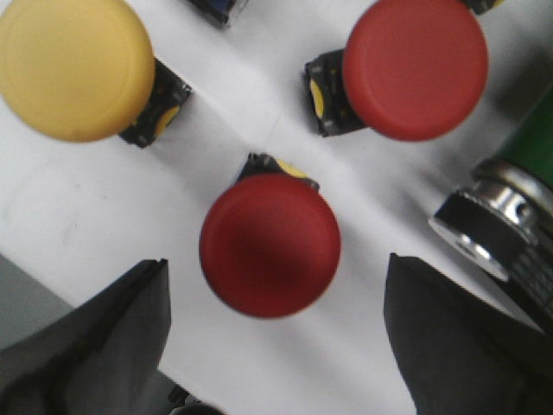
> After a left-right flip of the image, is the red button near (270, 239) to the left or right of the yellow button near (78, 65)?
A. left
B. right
A.
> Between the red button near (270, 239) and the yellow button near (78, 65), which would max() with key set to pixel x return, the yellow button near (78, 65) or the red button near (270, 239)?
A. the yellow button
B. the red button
B.
